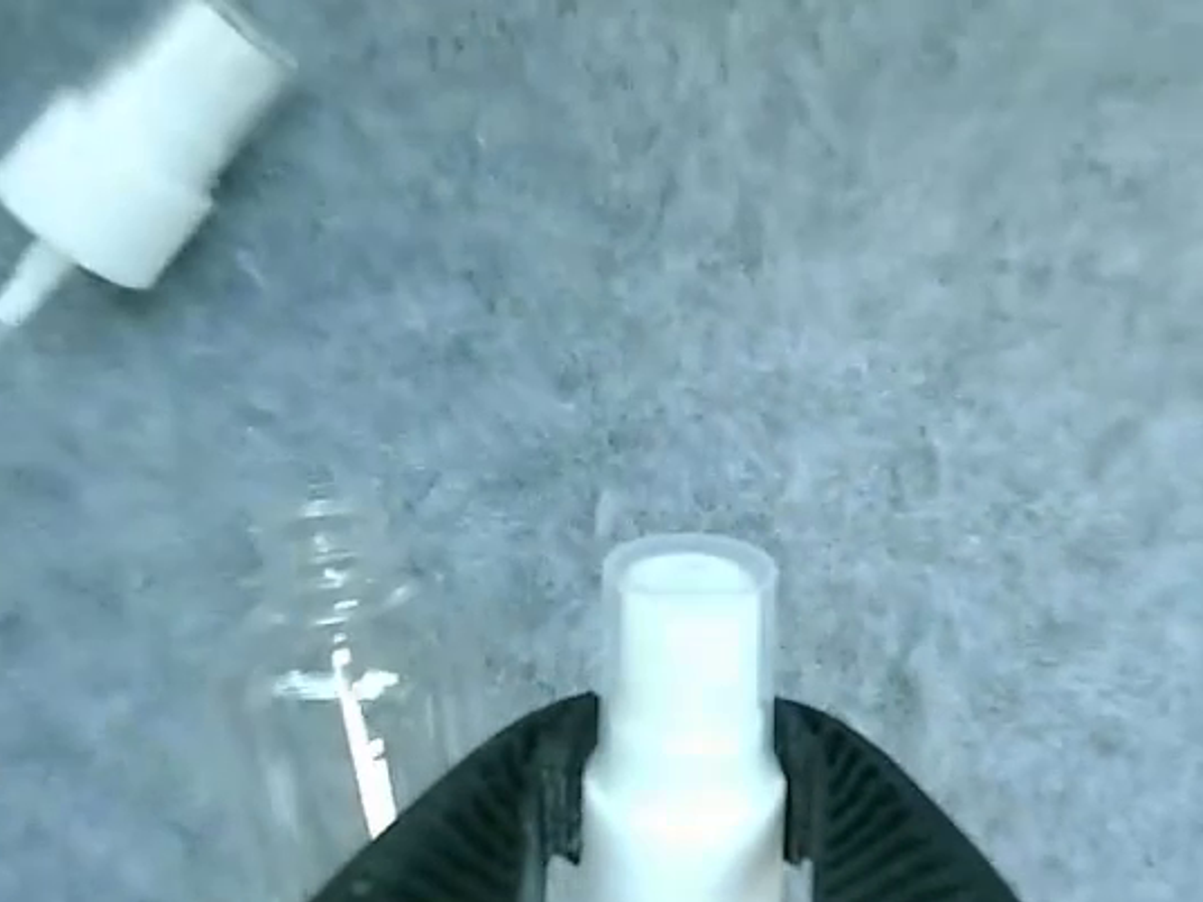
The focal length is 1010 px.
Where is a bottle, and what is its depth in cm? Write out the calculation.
Pixel: (340, 723)
Endpoints: (223, 718), (461, 718)
Size in the image = 461 − 223 = 238 px
Physical size ≈ 4.3 cm
Depth = focal length × physical size / size in the image = 1010 × 4.3 / 238 = 18.2 cm
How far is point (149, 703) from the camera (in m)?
0.182
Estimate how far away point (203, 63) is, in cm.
13.8
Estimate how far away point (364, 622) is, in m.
0.178
